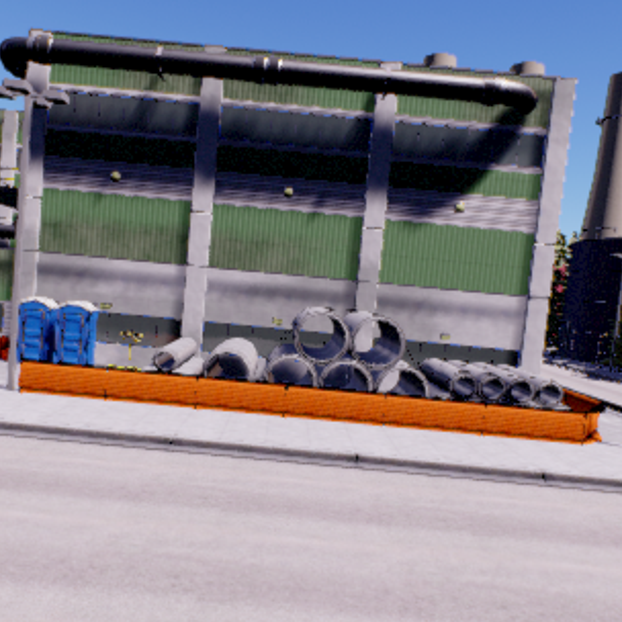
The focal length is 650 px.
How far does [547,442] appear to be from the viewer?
21943 mm

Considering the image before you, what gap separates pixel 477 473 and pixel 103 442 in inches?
393

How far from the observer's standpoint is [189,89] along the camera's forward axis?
30371 millimetres

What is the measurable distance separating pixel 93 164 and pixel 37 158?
2.52 metres

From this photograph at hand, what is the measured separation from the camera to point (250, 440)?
17.8 metres

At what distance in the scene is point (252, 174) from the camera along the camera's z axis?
1206 inches

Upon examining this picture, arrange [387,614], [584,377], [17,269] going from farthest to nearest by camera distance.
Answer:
[584,377] > [17,269] > [387,614]

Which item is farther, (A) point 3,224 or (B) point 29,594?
(A) point 3,224

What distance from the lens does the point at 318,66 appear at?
95.0 ft

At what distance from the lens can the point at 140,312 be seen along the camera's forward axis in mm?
30589

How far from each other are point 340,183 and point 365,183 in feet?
3.74

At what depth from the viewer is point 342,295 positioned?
3101cm

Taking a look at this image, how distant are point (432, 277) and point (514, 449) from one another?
1227cm

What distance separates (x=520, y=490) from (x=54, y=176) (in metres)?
24.4

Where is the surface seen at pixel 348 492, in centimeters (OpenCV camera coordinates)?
(84, 417, 1497)

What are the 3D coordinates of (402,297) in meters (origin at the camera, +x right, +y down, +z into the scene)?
(4.20, -0.61, 31.14)

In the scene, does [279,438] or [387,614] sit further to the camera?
[279,438]

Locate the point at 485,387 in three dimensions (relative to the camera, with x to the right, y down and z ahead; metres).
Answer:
(7.11, 3.16, 27.21)

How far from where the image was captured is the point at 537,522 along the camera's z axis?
14229 mm

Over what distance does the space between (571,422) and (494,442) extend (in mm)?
3092

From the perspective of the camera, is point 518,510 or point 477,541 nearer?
point 477,541

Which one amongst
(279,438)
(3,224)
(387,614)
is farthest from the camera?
(3,224)

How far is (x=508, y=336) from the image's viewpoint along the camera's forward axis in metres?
31.4
